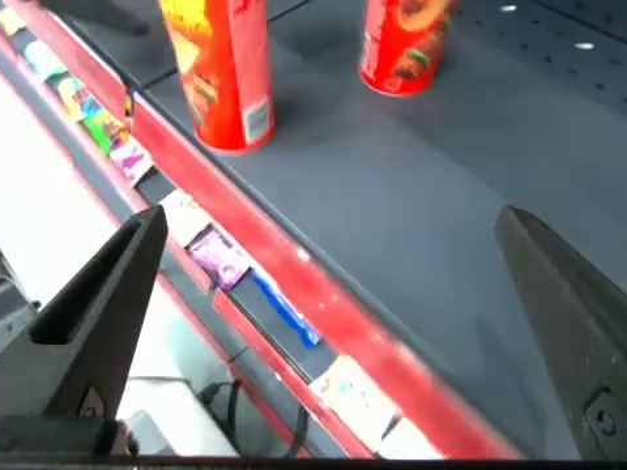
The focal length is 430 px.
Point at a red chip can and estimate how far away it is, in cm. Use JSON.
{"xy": [406, 24], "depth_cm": 31.9}
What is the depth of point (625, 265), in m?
0.288
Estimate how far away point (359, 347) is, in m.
0.278
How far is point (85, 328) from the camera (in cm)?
8.2
